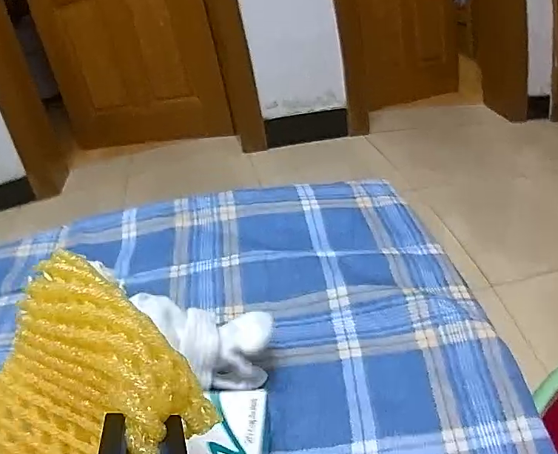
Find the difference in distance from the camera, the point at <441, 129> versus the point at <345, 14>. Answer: 28 cm
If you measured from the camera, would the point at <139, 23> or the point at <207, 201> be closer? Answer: the point at <207, 201>
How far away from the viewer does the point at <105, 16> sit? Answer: 174 cm
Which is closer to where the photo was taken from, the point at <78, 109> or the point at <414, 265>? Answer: the point at <414, 265>
